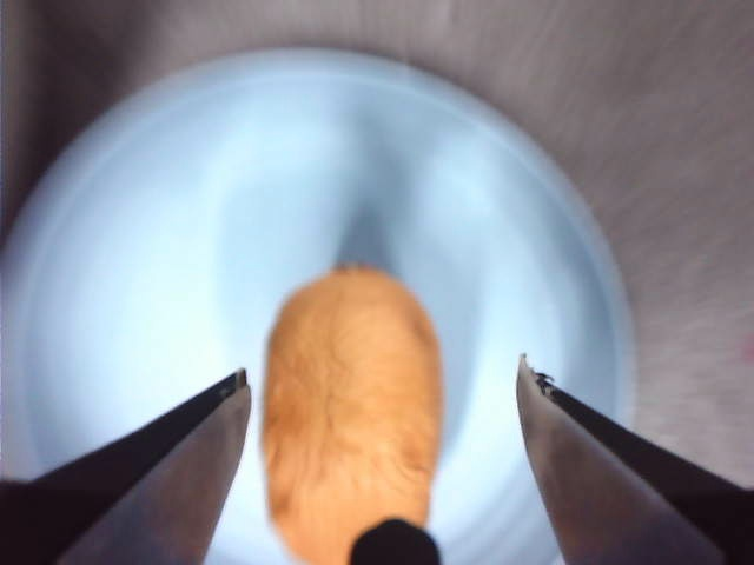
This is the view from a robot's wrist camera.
Would the part of the plate at column 263, row 170 be in the half of this photo touching the neighbouring image if the neighbour went on the left?
Answer: yes
To tow the plate at column 263, row 170 closer to the centre of the photo, which side of it should the rope be tied to, left or right?
Answer: right
